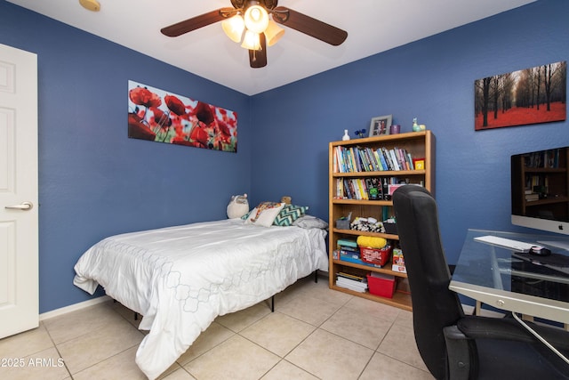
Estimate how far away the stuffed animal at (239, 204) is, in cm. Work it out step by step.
Edges: (238, 194), (238, 218)
Real span ≈ 32.6 cm
Span in pixels = 218 − 194 = 24 px
Focal length ≈ 240 px
Depth = focal length × real span ÷ span in pixels = 240 × 32.6 ÷ 24 = 326.0 cm
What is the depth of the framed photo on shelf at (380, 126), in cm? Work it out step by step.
Edges: (369, 125), (391, 125)
Real span ≈ 22.8 cm
Span in pixels = 391 − 369 = 22 px
Depth = focal length × real span ÷ span in pixels = 240 × 22.8 ÷ 22 = 248.7 cm
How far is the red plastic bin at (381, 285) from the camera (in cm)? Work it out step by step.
Edges: (367, 285), (396, 285)
Real span ≈ 27.9 cm
Span in pixels = 396 − 367 = 29 px
Depth = focal length × real span ÷ span in pixels = 240 × 27.9 ÷ 29 = 230.9 cm
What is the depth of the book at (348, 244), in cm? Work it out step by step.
Edges: (336, 242), (357, 244)
Real span ≈ 21.9 cm
Span in pixels = √((357 − 336)² + (244 − 242)²) = 21 px
Depth = focal length × real span ÷ span in pixels = 240 × 21.9 ÷ 21 = 250.3 cm
